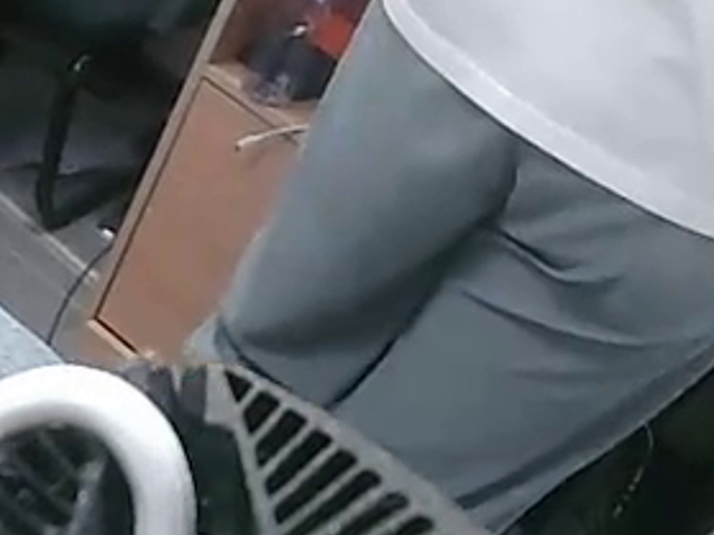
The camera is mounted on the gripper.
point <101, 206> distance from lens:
181.1 centimetres
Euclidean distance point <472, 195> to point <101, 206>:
110.2 centimetres
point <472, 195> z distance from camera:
82.3 centimetres
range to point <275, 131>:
123.3 centimetres
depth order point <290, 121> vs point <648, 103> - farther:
point <290, 121>
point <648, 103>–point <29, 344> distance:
40.1 centimetres
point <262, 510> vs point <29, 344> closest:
point <262, 510>
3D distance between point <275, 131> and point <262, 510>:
114.0 centimetres
